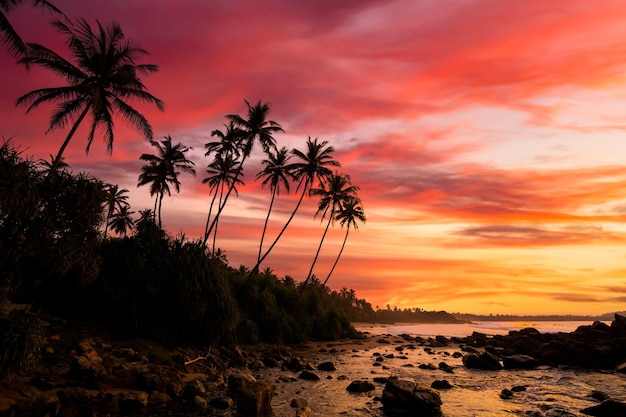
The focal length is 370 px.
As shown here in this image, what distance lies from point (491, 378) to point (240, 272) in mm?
25010

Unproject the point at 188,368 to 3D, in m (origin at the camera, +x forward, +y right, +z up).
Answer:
(18.47, -6.19, -7.95)

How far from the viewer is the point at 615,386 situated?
63.8 feet

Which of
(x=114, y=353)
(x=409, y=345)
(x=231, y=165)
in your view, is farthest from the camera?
(x=231, y=165)

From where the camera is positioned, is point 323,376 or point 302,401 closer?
point 302,401

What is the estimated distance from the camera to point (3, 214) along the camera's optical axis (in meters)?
16.0

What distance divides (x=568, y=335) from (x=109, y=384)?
41.3 m

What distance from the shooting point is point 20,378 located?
41.7ft

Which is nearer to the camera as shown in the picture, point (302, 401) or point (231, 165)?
point (302, 401)

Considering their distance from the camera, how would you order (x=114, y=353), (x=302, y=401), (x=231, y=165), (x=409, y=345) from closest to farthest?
(x=302, y=401), (x=114, y=353), (x=409, y=345), (x=231, y=165)

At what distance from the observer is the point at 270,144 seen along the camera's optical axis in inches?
1534

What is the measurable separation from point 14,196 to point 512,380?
85.2 feet

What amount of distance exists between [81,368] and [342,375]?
12571 millimetres

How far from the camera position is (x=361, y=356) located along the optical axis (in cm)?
2991

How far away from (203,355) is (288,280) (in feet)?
77.6

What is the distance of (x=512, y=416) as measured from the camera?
529 inches

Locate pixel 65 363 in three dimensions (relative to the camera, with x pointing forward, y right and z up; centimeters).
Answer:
(1509, -1005, -630)

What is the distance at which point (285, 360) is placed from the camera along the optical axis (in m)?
24.9

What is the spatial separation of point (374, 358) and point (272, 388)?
16.4 metres

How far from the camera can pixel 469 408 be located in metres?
14.5

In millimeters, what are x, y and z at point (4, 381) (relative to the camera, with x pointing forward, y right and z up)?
(12047, -10002, -5609)

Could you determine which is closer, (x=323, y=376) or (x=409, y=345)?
(x=323, y=376)

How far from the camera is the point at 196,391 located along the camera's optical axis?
1487cm
